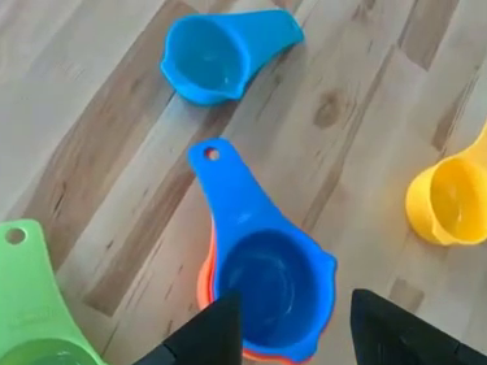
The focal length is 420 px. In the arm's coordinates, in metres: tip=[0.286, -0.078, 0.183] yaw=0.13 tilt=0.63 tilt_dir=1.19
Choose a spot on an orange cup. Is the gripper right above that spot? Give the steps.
Orange cup: at (207, 277)
Going straight down, the gripper lands at: (185, 317)
Gap right in the image ≈ 0.005 m
Gap up in the image ≈ 0.023 m
Image right, in the arm's axes = (cos(yaw), sin(yaw)) = (cos(0.13), sin(0.13)) = (0.992, 0.130)
Image up, in the arm's axes = (-sin(yaw), cos(yaw)) = (-0.130, 0.992)
Move = gap right · image right + gap up · image up = 0.005 · (0.992, 0.130) + 0.023 · (-0.130, 0.992) = (0.002, 0.023) m
Target = tip + move = (0.286, -0.078) + (0.002, 0.023) = (0.288, -0.055) m
Length of the move = √(0.002² + 0.023²) = 0.023 m
Lined up (within 0.02 m)? 0.023 ≥ 0.02, so no
